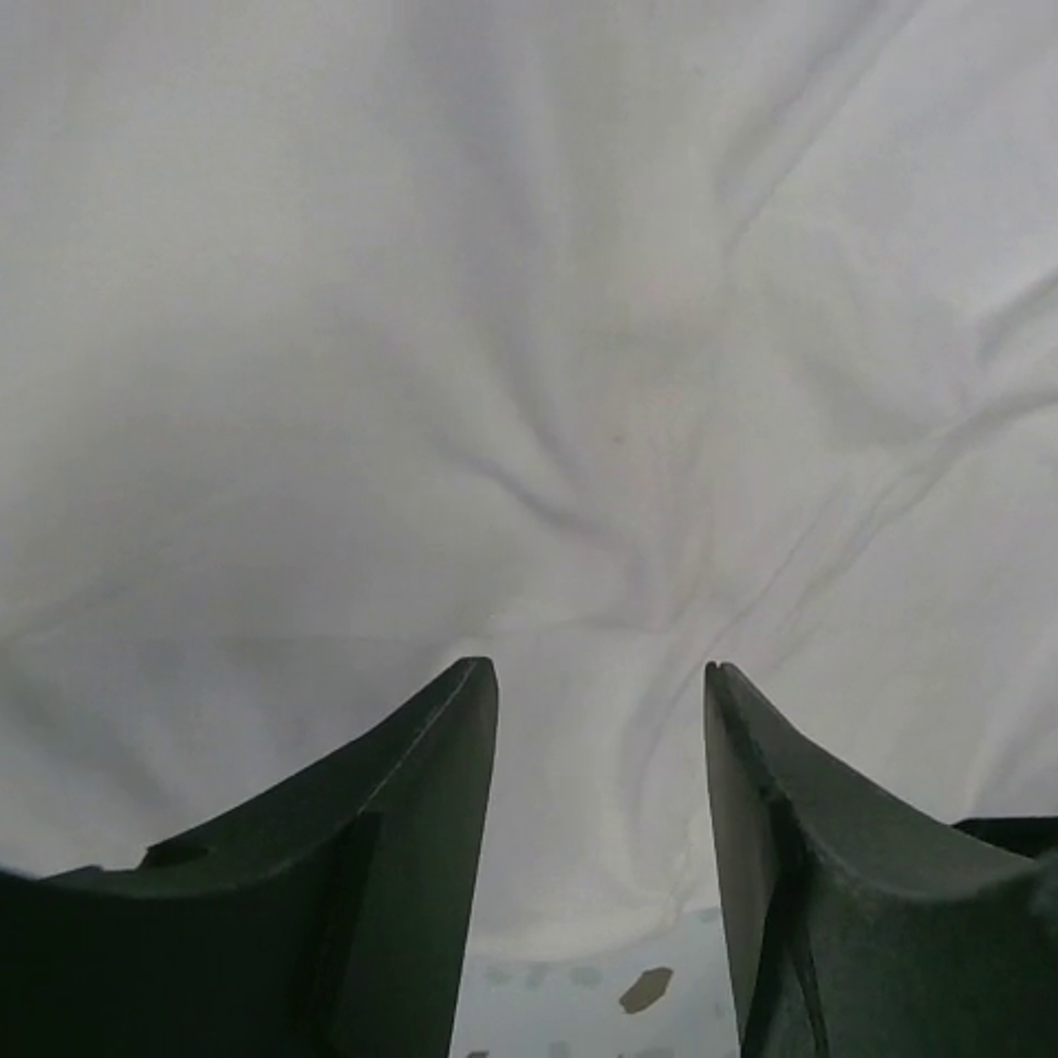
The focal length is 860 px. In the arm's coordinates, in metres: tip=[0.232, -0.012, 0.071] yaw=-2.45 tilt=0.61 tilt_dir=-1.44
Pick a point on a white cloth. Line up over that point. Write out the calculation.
White cloth: pixel (609, 347)
Going straight down, the gripper lands at: (514, 557)
Gap right in the image ≈ 0.025 m
Gap up in the image ≈ 0.048 m
Image right, in the arm's axes = (cos(yaw), sin(yaw)) = (cos(-2.45), sin(-2.45)) = (-0.770, -0.638)
Image up, in the arm's axes = (-sin(yaw), cos(yaw)) = (0.638, -0.770)
Move = gap right × image right + gap up × image up = 0.025 × (-0.770, -0.638) + 0.048 × (0.638, -0.770) = (0.011, -0.053) m
Goal = tip + move = (0.232, -0.012) + (0.011, -0.053) = (0.243, -0.065) m
Length of the move = √(0.011² + (-0.053)²) = 0.054 m
Lined up to begin with (within 0.02 m)? 0.054 ≥ 0.02, so no
